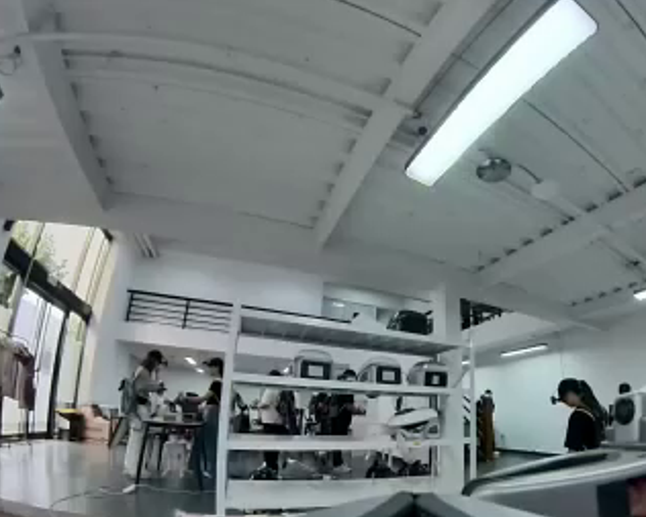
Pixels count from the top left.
[request] camera-to-pixel [217, 285] minus camera-to-pixel [503, 242]?
[reply] It's 5.70m deeper.
[request] dist pixel [191, 274] to pixel [391, 133]?
[reply] Straight line: 7.82m.
[request] Find the depth of pixel [391, 133].
[reply] I'd say 1.72m.
[request] How far is pixel [185, 101] from where the picture was taken?
[reply] About 1.91m.
[request] Is pixel [595, 319] further back in the scene than pixel [191, 274]? True or false?
[reply] False
[request] Along the viewing direction, how far away is pixel [309, 291]?
[reply] Roughly 8.60m from the viewpoint.
